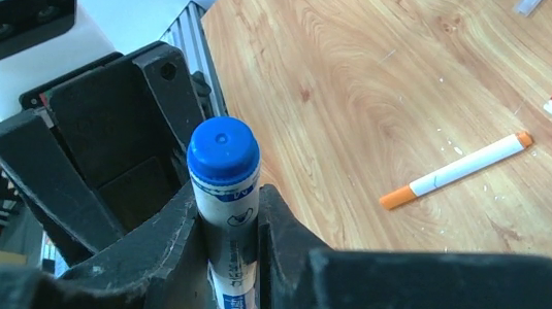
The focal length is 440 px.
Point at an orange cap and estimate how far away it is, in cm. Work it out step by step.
Position in the image: (402, 195)
Edge pixels: (382, 205), (412, 191)
Span in the image = √((412 − 382)² + (205 − 191)²) = 33 px
Physical span ≈ 2.7 cm
Distance = focal length × physical span / span in the image = 440 × 2.7 / 33 = 36.0 cm
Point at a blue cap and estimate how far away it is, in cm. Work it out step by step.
Position in the image: (224, 146)
Edge pixels: (188, 150), (259, 150)
Span in the image = 259 − 188 = 71 px
Physical span ≈ 1.5 cm
Distance = focal length × physical span / span in the image = 440 × 1.5 / 71 = 9.3 cm
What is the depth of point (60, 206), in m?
0.172
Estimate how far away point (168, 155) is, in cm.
20.8
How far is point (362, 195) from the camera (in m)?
0.405
